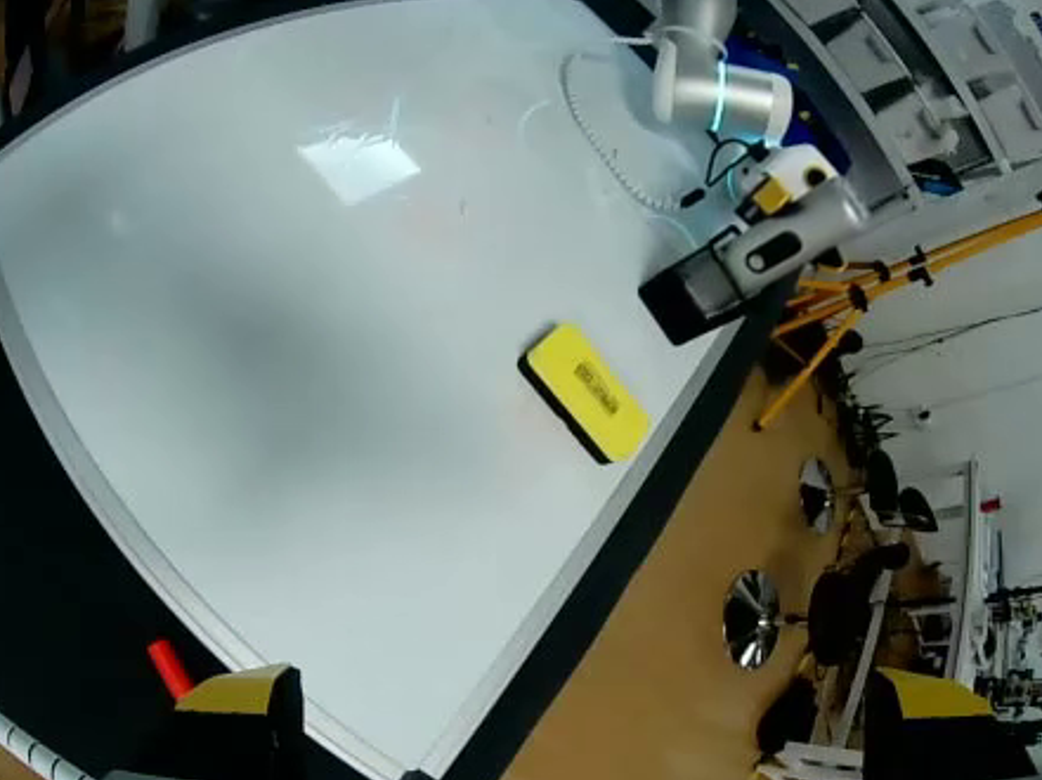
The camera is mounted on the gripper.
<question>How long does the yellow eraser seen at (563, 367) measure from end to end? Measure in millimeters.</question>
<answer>109 millimeters</answer>
